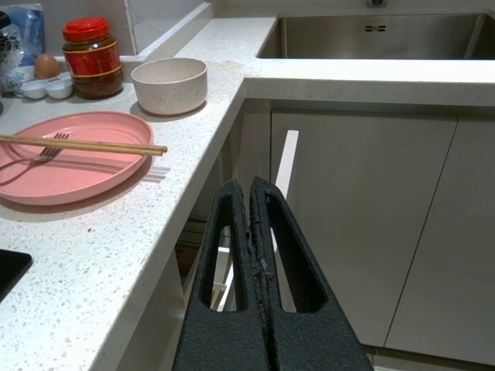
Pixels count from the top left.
- Would you say the off-white bowl is wider than 20 cm? Format: JSON
- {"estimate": false}
- What distance separates the pink plate from the camera in cm? A rough figure will do. Format: JSON
- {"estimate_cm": 49}
